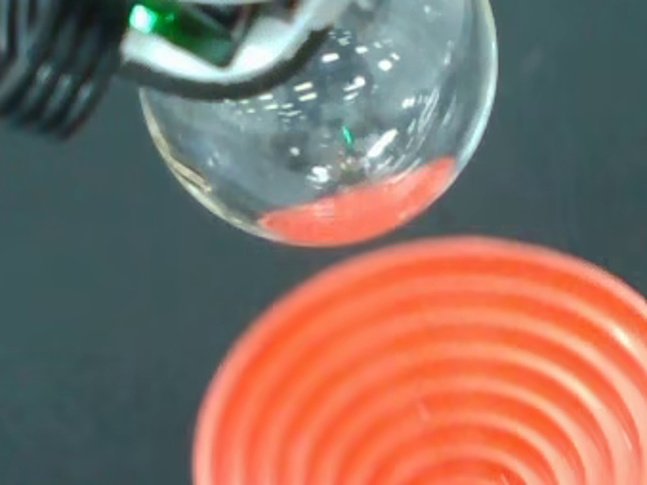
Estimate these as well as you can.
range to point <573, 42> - 37.0 centimetres
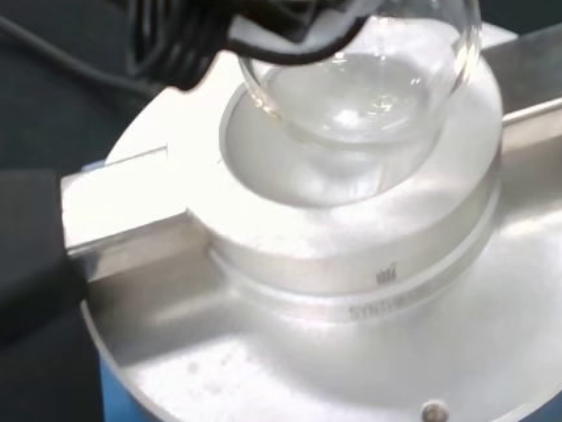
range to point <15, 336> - 19.1 centimetres
